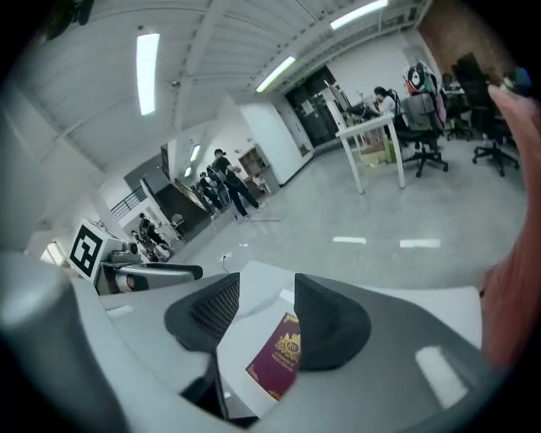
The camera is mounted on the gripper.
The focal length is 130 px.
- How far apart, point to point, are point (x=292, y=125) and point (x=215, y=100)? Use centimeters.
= 282.9
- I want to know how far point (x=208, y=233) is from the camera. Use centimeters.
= 296.8
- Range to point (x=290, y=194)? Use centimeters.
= 273.7
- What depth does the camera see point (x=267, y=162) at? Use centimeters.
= 318.2
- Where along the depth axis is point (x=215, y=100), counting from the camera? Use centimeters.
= 253.4
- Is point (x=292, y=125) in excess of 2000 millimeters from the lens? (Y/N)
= Y.
